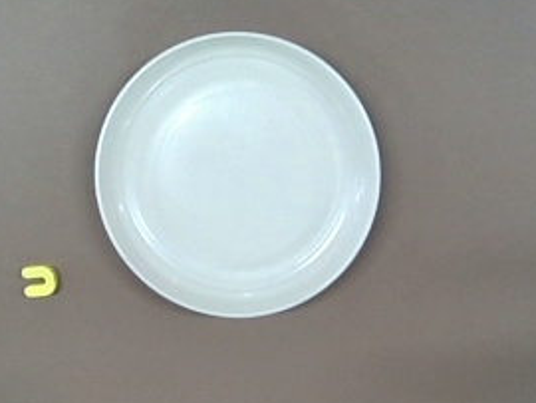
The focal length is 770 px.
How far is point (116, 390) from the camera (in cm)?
59.6
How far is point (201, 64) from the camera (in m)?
0.53
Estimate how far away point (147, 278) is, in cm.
55.4
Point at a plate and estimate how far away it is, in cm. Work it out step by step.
Pixel: (237, 161)
Edge pixels: (96, 174), (380, 174)
Size in the image = 380 - 96 = 284 px
Real size: about 19.8 cm
Distance from the camera = focal length * real size / size in the image = 770 * 19.8 / 284 = 53.7 cm
